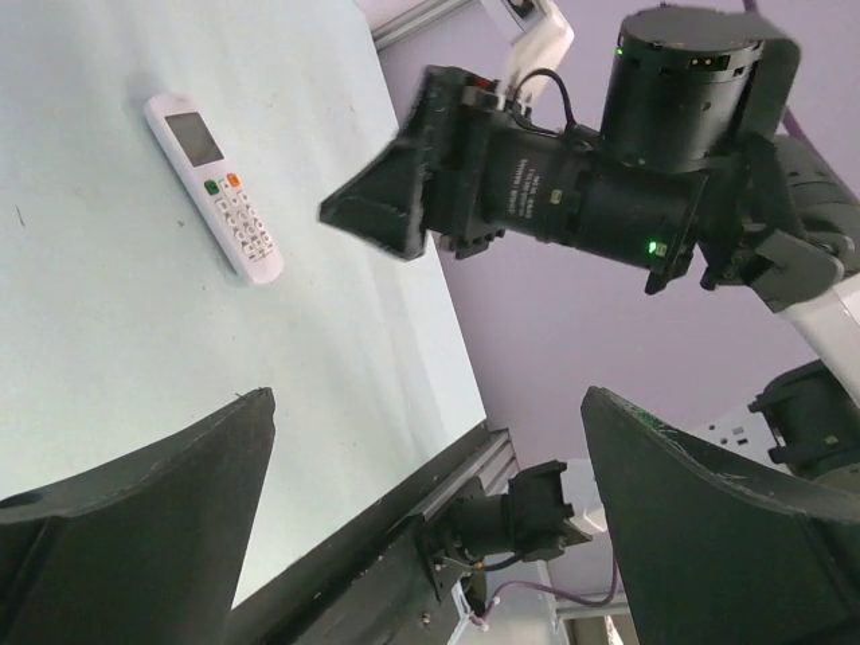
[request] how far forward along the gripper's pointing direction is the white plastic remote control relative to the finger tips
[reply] Roughly 24.4 centimetres
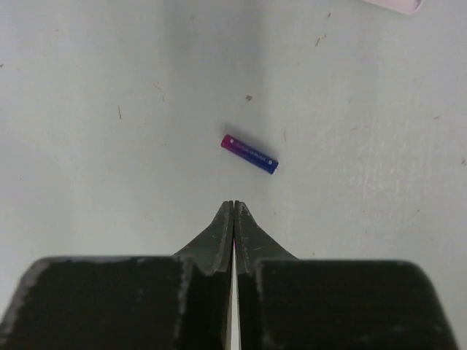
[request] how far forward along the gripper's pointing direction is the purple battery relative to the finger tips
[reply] Roughly 6.7 centimetres
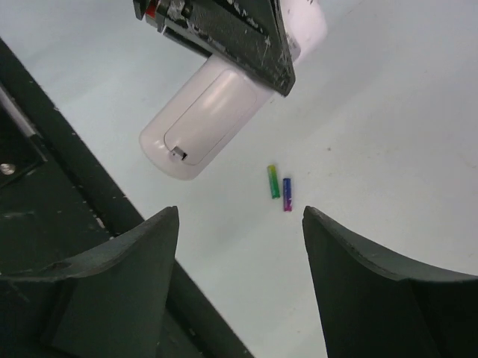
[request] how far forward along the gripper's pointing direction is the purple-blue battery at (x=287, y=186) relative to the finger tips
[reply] Roughly 15.1 centimetres
